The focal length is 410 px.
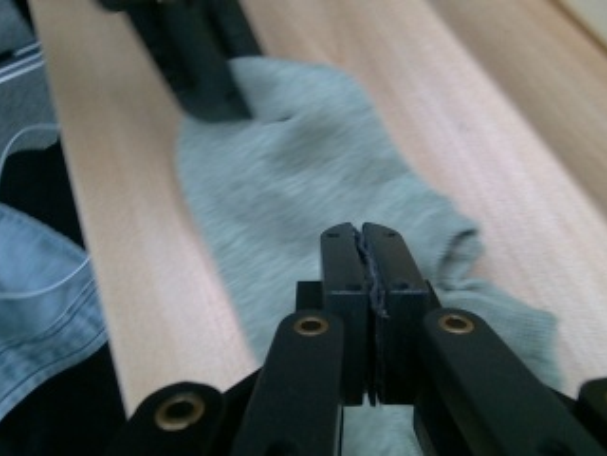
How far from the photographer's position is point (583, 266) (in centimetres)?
12.9

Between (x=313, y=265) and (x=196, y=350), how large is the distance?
5.0 centimetres

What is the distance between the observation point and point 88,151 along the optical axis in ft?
0.587

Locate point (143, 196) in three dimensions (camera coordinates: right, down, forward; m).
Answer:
(-0.063, -0.012, 0.166)

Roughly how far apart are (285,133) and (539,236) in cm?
9.2

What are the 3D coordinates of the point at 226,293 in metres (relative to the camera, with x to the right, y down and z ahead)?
(-0.027, 0.023, 0.145)

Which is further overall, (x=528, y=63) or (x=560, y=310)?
(x=528, y=63)

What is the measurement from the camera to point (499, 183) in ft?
0.472

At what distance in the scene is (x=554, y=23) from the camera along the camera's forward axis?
164 mm

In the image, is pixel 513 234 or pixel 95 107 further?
pixel 95 107

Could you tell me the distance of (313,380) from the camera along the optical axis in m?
0.049

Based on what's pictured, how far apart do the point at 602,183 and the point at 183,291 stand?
0.499 ft

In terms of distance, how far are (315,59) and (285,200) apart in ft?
0.236

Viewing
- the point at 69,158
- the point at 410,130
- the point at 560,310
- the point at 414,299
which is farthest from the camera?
the point at 69,158

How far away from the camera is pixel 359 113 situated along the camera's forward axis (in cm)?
15.3

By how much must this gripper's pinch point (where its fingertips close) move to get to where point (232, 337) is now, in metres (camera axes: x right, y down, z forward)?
(-0.038, 0.030, 0.028)

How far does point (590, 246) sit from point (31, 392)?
0.258 m

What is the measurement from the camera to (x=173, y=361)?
0.462ft

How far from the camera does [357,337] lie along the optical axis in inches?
2.55

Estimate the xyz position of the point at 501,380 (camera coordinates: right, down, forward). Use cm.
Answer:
(2.3, 1.8, 4.7)

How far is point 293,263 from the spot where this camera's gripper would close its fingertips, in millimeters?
31

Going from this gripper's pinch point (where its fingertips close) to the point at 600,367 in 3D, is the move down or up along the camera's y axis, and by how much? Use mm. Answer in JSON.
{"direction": "down", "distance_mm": 35}

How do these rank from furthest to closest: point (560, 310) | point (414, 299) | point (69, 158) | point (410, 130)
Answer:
point (69, 158) → point (410, 130) → point (560, 310) → point (414, 299)

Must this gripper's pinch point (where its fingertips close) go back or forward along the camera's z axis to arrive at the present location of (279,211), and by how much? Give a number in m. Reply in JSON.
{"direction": "forward", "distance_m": 0.032}

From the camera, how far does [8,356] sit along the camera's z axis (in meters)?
0.221

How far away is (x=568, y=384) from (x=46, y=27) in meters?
0.271
